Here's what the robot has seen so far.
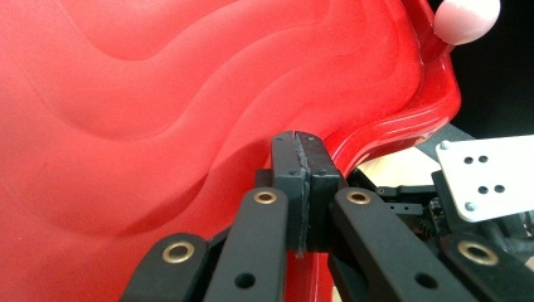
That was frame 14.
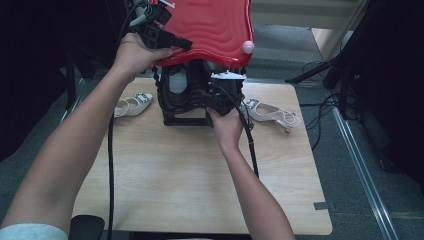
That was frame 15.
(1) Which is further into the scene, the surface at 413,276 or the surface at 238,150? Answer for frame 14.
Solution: the surface at 238,150
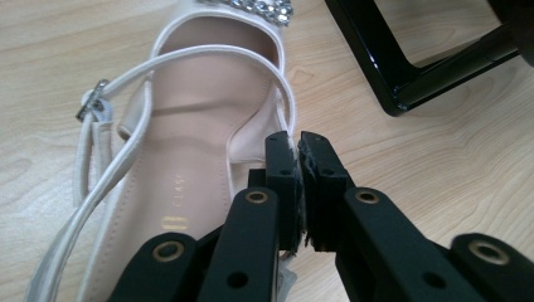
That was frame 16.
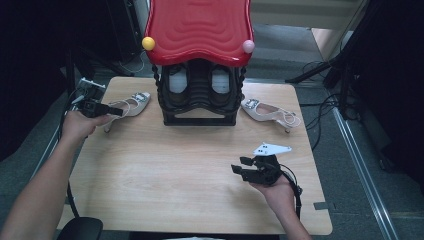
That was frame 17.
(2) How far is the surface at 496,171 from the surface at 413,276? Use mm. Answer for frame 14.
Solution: Best guess: 162 millimetres.
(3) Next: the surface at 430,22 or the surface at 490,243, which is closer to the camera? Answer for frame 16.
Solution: The surface at 490,243, I think.
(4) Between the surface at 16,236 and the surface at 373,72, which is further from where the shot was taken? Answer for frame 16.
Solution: The more distant is the surface at 373,72.
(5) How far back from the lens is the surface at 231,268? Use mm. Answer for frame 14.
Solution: Close to 50 millimetres.
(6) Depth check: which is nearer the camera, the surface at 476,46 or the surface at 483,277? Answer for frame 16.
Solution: The surface at 483,277 sits closer.
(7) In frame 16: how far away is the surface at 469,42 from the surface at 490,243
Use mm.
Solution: Straight line: 312 millimetres.
